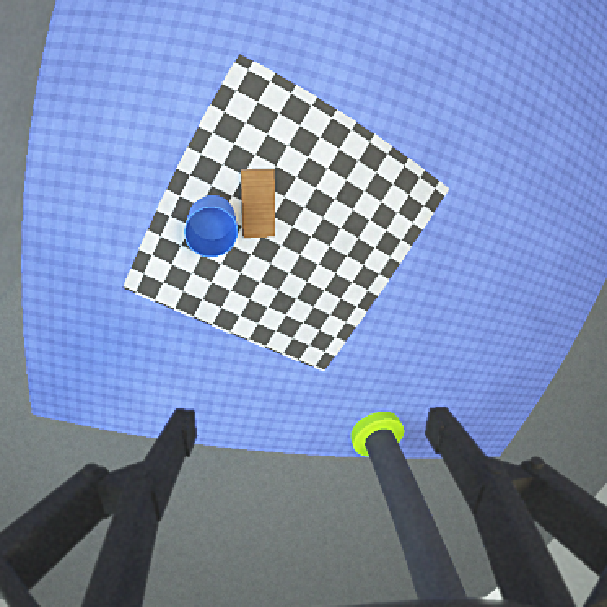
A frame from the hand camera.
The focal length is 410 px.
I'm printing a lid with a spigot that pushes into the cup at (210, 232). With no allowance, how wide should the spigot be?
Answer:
0.052 meters
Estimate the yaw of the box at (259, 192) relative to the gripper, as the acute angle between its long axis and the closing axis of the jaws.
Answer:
90°
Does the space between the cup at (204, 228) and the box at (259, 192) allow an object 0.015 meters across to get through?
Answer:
no
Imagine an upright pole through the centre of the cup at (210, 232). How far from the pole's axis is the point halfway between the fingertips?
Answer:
0.046 meters
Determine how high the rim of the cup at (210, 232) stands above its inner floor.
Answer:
0.053 meters
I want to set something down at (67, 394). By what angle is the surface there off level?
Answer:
0°
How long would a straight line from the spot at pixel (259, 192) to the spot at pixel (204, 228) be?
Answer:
0.075 meters
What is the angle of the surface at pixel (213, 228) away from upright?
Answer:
89°
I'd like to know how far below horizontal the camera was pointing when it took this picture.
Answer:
60°
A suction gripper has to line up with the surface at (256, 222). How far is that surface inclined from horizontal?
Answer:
0°
